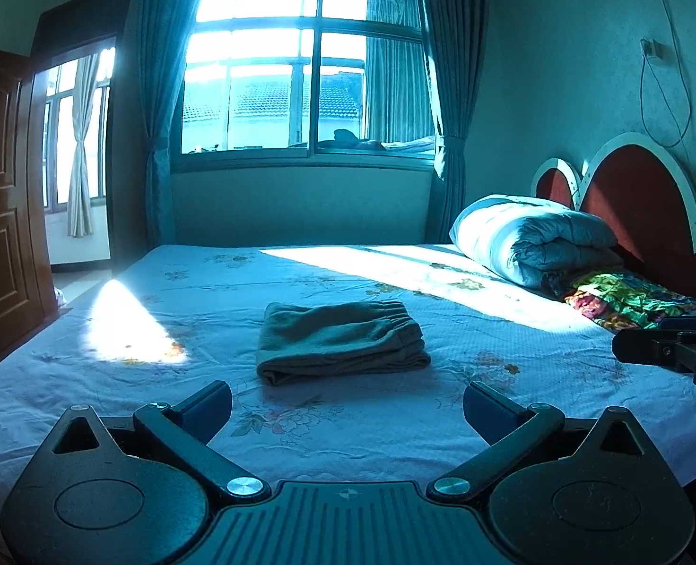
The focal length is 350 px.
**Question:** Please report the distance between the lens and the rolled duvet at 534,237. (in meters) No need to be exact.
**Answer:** 1.0 meters

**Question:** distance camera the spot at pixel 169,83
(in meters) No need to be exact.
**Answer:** 1.5 meters

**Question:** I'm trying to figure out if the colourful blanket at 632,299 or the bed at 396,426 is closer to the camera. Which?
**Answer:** the bed

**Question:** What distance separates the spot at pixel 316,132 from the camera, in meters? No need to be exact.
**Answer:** 2.0 meters

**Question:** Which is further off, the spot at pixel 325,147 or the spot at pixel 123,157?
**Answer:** the spot at pixel 325,147

